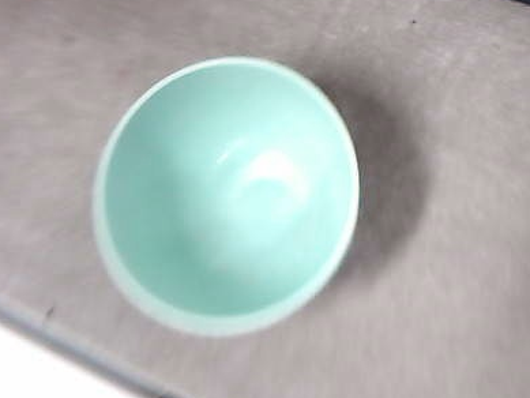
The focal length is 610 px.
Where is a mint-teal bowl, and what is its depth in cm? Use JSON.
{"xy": [225, 183], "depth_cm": 32.5}
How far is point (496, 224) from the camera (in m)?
0.291
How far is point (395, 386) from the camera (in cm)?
29.5
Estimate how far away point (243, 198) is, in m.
0.323
